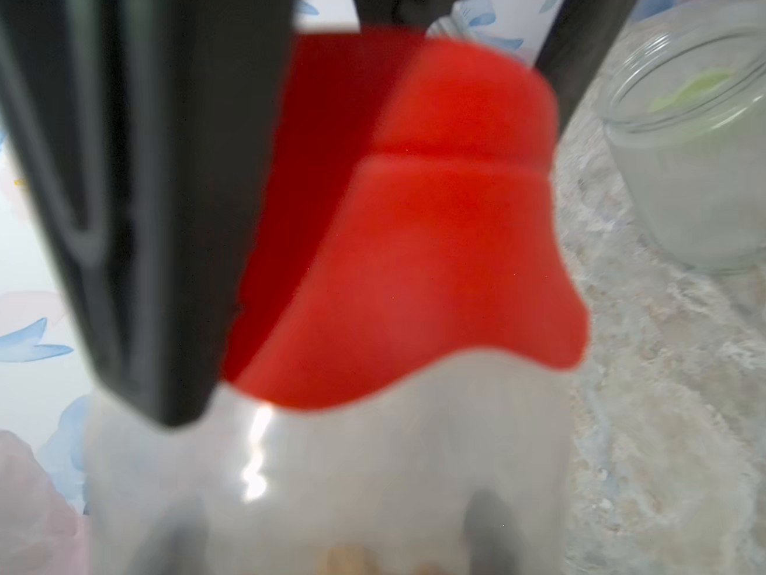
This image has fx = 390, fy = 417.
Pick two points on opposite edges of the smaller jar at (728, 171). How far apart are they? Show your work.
True span ≈ 14.3 cm
Edges: (681, 31), (758, 261)
Span in the image = √((758 - 681)² + (261 - 31)²) = 243 px
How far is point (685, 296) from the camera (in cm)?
26.3
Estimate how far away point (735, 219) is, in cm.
22.6
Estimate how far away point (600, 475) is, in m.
0.241
